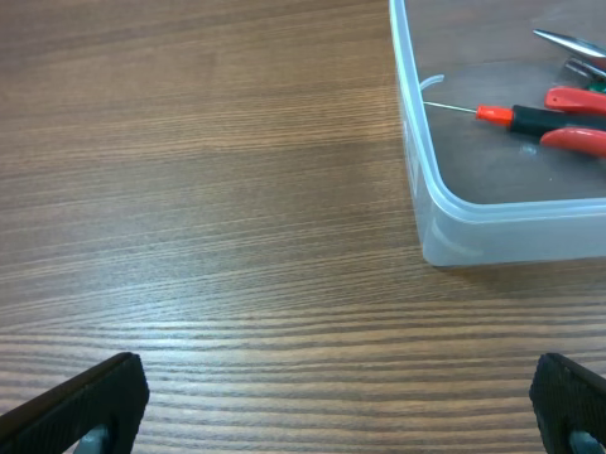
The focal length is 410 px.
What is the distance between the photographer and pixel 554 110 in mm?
260

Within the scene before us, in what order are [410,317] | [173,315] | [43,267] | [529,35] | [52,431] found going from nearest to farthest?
[52,431]
[410,317]
[173,315]
[43,267]
[529,35]

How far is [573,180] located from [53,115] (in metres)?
0.394

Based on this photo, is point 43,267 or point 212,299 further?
point 43,267

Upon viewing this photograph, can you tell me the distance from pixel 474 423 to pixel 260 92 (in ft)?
0.890

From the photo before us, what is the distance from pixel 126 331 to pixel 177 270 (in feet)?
0.152

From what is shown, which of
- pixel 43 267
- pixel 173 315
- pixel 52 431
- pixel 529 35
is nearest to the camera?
pixel 52 431

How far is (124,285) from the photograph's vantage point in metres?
0.275

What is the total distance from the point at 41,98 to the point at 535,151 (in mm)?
388

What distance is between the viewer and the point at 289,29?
1.152 ft

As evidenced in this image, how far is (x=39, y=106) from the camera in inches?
13.81

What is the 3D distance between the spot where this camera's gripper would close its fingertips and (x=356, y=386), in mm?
147

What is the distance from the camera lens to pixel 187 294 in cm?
26.6

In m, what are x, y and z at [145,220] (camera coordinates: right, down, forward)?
(-0.107, -0.005, 0.292)

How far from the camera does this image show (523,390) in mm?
214

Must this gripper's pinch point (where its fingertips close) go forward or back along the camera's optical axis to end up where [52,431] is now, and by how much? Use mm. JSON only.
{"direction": "back", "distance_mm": 25}

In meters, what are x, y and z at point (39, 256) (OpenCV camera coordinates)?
(-0.176, 0.020, 0.292)

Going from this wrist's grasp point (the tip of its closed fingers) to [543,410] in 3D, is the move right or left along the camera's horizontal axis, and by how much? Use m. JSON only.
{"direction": "right", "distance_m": 0.046}

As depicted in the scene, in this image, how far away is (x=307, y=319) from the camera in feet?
0.815

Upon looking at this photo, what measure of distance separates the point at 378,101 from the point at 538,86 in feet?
0.401

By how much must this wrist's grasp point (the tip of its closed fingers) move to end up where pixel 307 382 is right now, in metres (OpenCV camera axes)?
(-0.006, 0.055, 0.139)

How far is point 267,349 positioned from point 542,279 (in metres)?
0.172

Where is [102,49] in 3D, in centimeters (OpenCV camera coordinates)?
(-17.1, -15.3, 37.0)

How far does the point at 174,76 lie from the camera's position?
34.5cm

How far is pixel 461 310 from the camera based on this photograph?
0.777ft

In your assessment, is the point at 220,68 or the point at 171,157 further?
the point at 220,68
